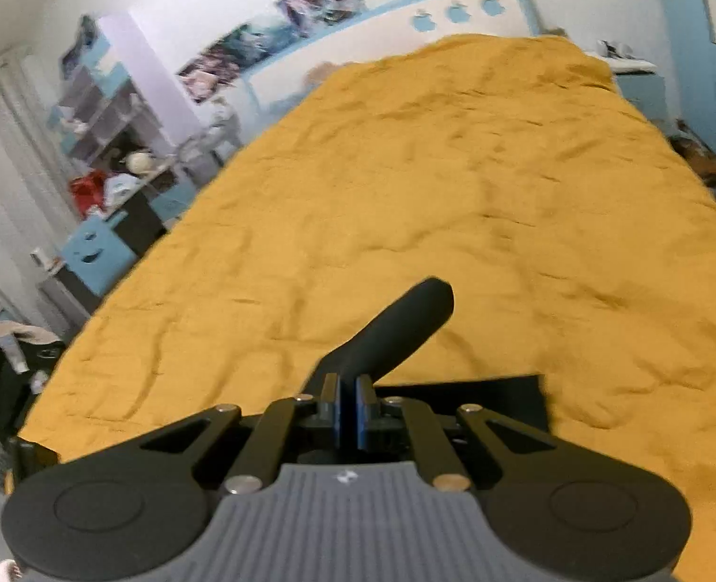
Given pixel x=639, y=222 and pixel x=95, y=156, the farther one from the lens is pixel x=95, y=156.
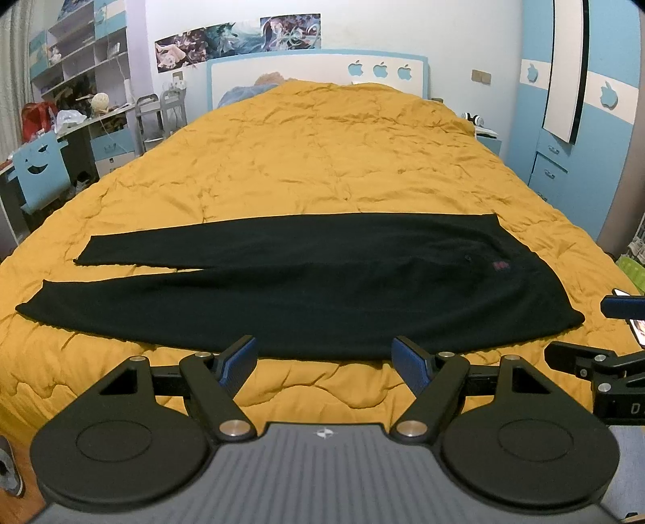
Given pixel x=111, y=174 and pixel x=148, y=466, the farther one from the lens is pixel x=111, y=174.
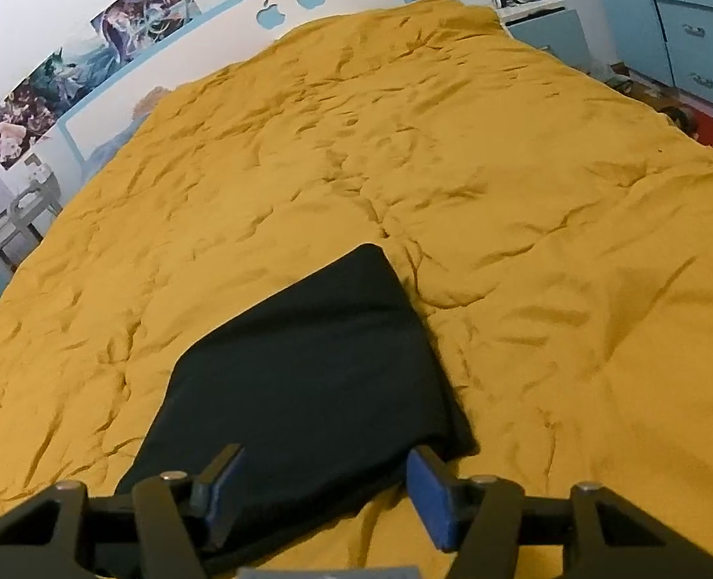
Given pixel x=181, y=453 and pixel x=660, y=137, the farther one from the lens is pixel x=660, y=137.
